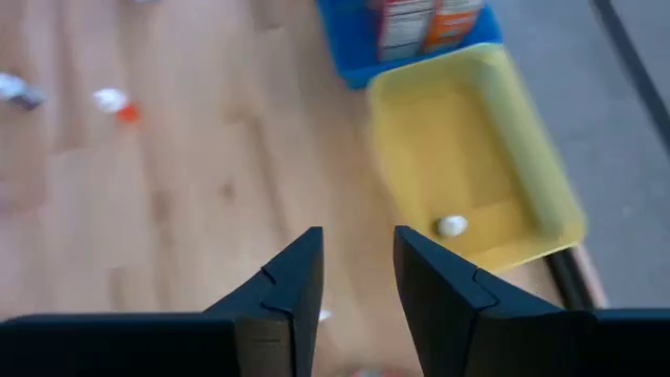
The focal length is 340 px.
Would the yellow tray at (471,165) be cut away before the middle if you cropped the photo bit by bit from its right side?
A: no B: yes
Answer: B
Which way should the camera pan to bring the yellow tray at (471,165) to the centre of the view, right or left?
A: right B: left
Answer: A
